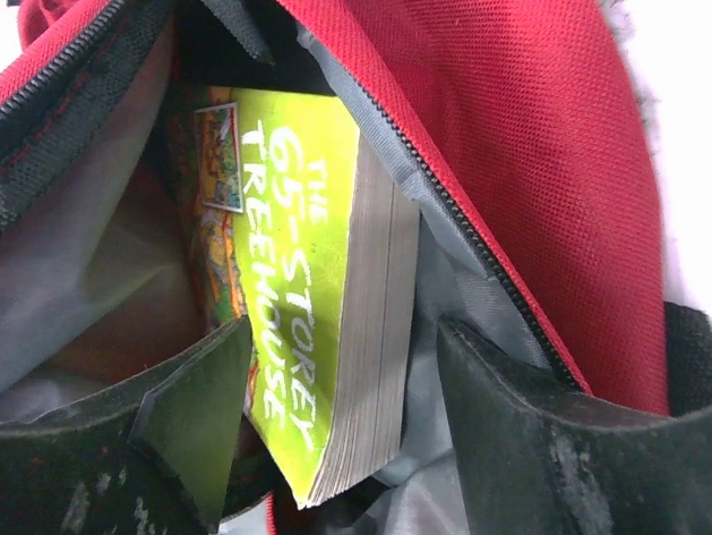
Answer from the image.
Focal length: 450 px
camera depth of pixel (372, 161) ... 0.11 meters.
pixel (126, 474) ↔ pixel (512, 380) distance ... 0.07 meters.
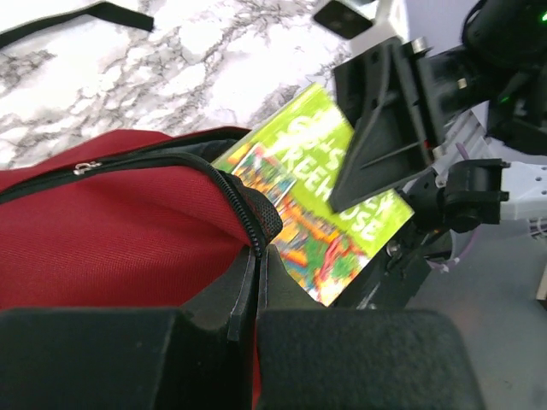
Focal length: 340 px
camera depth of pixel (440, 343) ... 0.03 meters.
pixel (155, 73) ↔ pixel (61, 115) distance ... 0.12 meters.
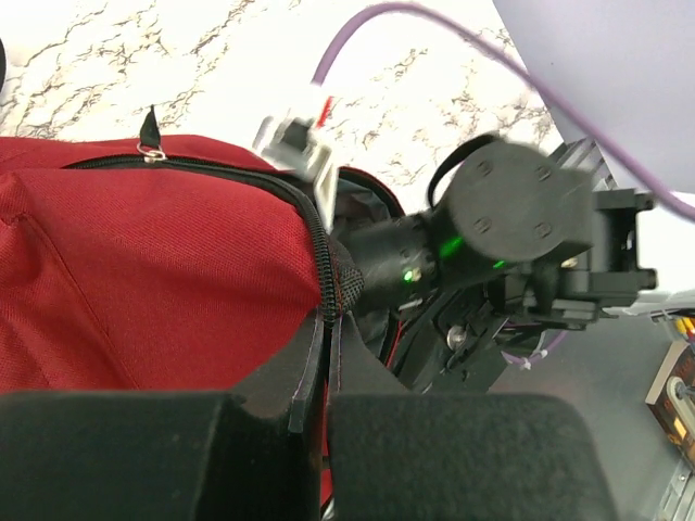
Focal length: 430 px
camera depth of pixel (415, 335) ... 0.45 meters.
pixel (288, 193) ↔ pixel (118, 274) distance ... 0.07 meters.
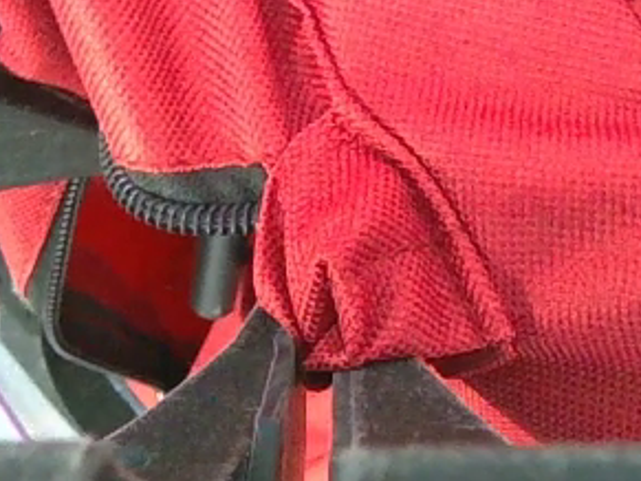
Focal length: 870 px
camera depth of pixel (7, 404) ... 0.54 meters.
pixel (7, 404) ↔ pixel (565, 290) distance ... 0.49 meters.
